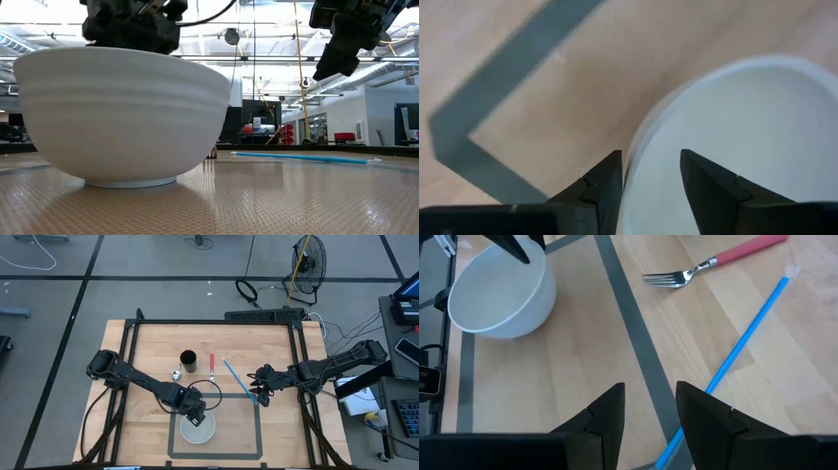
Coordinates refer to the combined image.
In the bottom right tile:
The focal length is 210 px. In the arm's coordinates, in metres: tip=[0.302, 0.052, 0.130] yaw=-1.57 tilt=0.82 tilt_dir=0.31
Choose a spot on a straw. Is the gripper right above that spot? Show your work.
Straw: pixel (738, 349)
Spot straight below the gripper: (677, 419)
Offset right in the image ≈ 0.074 m
Offset up in the image ≈ 0.072 m
Image right, in the arm's axes = (cos(yaw), sin(yaw)) = (cos(-1.57), sin(-1.57)) = (0.001, -1.000)
Image up, in the arm's axes = (-sin(yaw), cos(yaw)) = (1.000, 0.001)
Move = offset right × image right + offset up × image up = 0.074 × (0.001, -1.000) + 0.072 × (1.000, 0.001) = (0.072, -0.074) m
Goal = tip + move = (0.302, 0.052) + (0.072, -0.074) = (0.374, -0.022) m
Length of the move = √(0.072² + (-0.074)²) = 0.103 m
Lined up (within 0.02 m)? 0.103 ≥ 0.02, so no
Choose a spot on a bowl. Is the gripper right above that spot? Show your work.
Bowl: pixel (502, 290)
Spot straight below the gripper: (677, 419)
Offset right in the image ≈ -0.258 m
Offset up in the image ≈ 0.204 m
Image right, in the arm's axes = (cos(yaw), sin(yaw)) = (cos(-1.57), sin(-1.57)) = (0.001, -1.000)
Image up, in the arm's axes = (-sin(yaw), cos(yaw)) = (1.000, 0.001)
Move = offset right × image right + offset up × image up = -0.258 × (0.001, -1.000) + 0.204 × (1.000, 0.001) = (0.204, 0.258) m
Goal = tip + move = (0.302, 0.052) + (0.204, 0.258) = (0.506, 0.310) m
Length of the move = √(0.204² + 0.258²) = 0.329 m
Lined up (within 0.02 m)? 0.329 ≥ 0.02, so no
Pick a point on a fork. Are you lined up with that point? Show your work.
Fork: pixel (714, 261)
Spot straight below the gripper: (677, 419)
Offset right in the image ≈ 0.066 m
Offset up in the image ≈ 0.194 m
Image right, in the arm's axes = (cos(yaw), sin(yaw)) = (cos(-1.57), sin(-1.57)) = (0.001, -1.000)
Image up, in the arm's axes = (-sin(yaw), cos(yaw)) = (1.000, 0.001)
Move = offset right × image right + offset up × image up = 0.066 × (0.001, -1.000) + 0.194 × (1.000, 0.001) = (0.194, -0.066) m
Goal = tip + move = (0.302, 0.052) + (0.194, -0.066) = (0.496, -0.014) m
Length of the move = √(0.194² + (-0.066)²) = 0.205 m
Lined up (within 0.02 m)? 0.205 ≥ 0.02, so no
